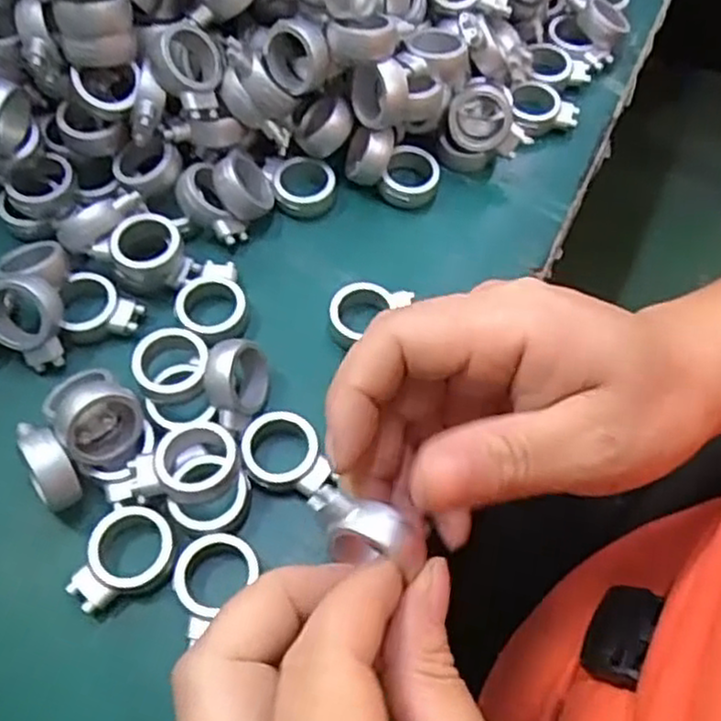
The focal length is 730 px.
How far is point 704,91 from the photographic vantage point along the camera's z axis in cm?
120.9

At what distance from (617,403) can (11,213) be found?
23.3cm

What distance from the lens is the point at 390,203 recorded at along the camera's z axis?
308mm

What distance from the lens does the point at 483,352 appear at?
0.631ft

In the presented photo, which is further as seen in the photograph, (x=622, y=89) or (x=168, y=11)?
(x=622, y=89)

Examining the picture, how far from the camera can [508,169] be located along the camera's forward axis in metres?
0.318

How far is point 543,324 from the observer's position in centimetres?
19.1

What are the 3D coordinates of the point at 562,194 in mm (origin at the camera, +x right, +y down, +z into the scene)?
(87, -72, 315)

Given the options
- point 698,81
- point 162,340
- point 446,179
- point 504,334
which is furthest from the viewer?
point 698,81

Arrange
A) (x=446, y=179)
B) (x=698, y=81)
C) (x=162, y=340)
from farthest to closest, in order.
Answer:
1. (x=698, y=81)
2. (x=446, y=179)
3. (x=162, y=340)

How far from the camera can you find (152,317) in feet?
0.912

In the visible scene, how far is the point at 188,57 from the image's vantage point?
28.5cm

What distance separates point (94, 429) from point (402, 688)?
0.412 feet

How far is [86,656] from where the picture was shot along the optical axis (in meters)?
0.225

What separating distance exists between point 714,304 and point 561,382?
0.096m

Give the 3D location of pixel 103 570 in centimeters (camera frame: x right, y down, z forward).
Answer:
(-7.8, 6.4, 22.2)

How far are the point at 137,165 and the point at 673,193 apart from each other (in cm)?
119.9

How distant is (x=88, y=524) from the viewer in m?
0.237

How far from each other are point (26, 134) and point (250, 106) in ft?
0.277

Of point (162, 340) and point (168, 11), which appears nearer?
point (162, 340)

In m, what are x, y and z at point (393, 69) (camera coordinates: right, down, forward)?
(0.013, -0.110, 0.276)

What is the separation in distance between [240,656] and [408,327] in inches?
3.57

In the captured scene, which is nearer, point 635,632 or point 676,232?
point 635,632
